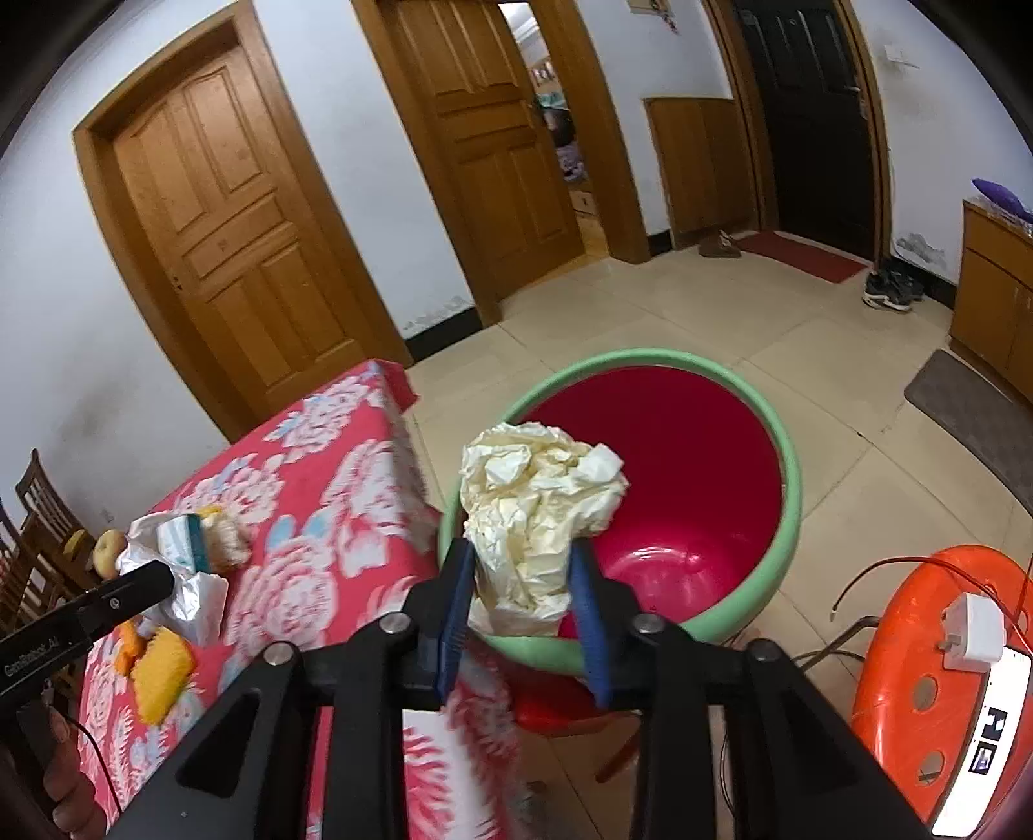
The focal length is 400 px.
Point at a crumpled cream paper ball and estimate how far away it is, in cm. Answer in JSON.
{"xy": [540, 501], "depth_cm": 12.2}
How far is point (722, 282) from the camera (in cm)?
147.6
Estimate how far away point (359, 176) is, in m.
1.17
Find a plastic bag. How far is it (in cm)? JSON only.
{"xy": [194, 592], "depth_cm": 19.9}
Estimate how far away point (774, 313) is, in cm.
121.4
